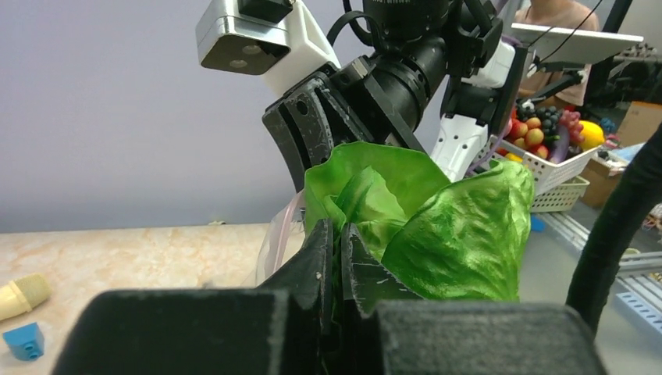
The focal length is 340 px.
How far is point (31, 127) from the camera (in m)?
0.582
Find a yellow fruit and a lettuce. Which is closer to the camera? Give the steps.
Yellow fruit: pixel (594, 134), depth ≈ 78.5 cm
Lettuce: pixel (444, 230), depth ≈ 12.8 cm
Comparison: 12.8 < 78.5
Answer: lettuce
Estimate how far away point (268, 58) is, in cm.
19.1
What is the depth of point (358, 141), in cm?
17.3
